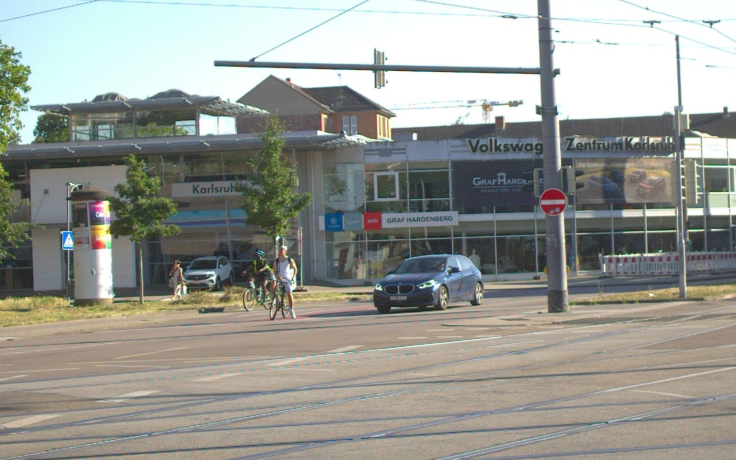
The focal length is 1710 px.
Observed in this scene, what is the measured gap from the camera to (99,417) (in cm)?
1682

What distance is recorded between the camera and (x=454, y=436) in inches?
553

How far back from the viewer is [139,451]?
13711 mm

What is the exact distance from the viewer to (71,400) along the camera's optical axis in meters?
18.9

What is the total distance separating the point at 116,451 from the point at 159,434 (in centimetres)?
119

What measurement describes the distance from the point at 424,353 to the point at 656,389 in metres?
8.30

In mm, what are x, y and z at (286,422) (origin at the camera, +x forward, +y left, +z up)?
(15554, 738, -1742)

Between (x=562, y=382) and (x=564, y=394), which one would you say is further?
(x=562, y=382)

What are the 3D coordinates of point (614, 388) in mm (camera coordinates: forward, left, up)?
(18125, -2607, -1668)

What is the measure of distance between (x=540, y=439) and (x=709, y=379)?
6197 mm

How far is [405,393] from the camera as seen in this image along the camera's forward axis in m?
18.6

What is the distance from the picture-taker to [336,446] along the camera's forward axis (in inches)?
541

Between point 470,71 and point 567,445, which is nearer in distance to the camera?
point 567,445

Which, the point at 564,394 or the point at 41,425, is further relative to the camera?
the point at 564,394

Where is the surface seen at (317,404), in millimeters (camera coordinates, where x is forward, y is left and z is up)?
(17487, 520, -1775)

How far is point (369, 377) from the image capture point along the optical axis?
21325 millimetres

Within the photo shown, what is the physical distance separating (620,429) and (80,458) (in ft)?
14.6

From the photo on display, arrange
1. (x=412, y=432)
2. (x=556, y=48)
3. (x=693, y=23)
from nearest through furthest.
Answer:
(x=412, y=432) < (x=693, y=23) < (x=556, y=48)

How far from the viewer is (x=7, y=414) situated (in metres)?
17.4

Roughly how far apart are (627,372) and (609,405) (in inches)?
174

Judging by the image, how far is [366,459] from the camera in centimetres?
1254

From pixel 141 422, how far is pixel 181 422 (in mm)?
561

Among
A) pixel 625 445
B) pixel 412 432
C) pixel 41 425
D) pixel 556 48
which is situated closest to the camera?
pixel 625 445
